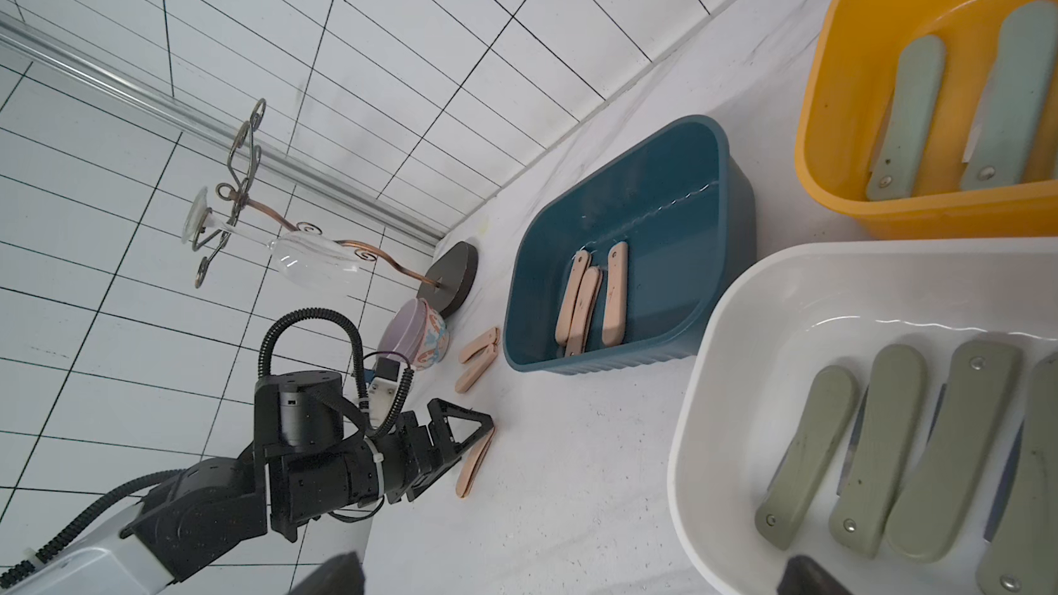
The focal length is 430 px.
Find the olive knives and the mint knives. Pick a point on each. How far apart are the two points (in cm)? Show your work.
Olive knives: at (932, 455), depth ≈ 19.6 cm
Mint knives: at (1020, 95), depth ≈ 20.7 cm
Offset in the image plane ≈ 16.9 cm
Depth offset = 20.7 - 19.6 = 1.1 cm
Distance = √(offset in the image plane² + depth offset²) = √(16.9² + 1.1²) = 16.9 cm
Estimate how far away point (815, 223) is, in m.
0.281
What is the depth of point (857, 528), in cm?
20.9
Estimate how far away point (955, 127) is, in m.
0.230
